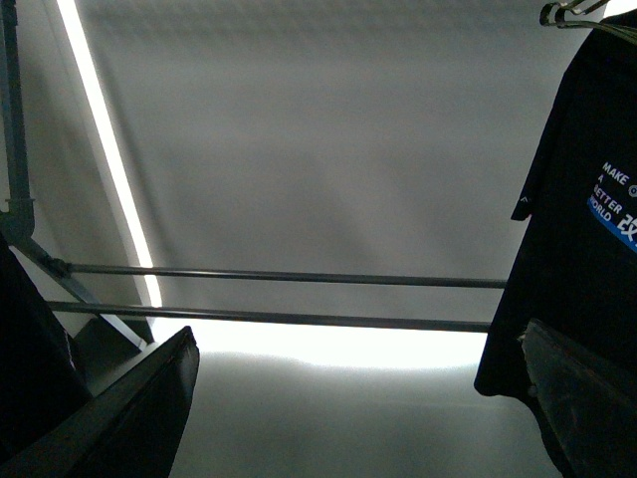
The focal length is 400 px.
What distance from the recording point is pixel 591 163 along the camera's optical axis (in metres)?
0.607

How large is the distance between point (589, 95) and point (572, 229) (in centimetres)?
21.3

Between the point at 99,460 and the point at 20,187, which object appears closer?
the point at 99,460

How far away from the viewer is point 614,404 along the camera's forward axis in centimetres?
7.1

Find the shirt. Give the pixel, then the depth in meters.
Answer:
(586, 199), 0.630 meters

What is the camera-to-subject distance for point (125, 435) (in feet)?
0.228

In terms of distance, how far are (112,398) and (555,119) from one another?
28.56 inches

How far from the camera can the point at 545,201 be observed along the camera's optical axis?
67.0cm

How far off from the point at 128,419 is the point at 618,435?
0.088m

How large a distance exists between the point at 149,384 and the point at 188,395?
1.8 cm

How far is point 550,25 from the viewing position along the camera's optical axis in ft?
1.923

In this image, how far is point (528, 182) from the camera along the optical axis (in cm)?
68.8

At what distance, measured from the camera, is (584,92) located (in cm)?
59.0

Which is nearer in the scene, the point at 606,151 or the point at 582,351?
the point at 582,351

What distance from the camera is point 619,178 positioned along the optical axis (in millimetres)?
568

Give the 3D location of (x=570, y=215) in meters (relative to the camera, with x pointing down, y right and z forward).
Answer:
(-0.047, 0.419, 0.654)

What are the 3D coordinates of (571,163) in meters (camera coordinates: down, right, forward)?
(-0.128, 0.404, 0.627)

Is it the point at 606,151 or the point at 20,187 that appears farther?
the point at 20,187
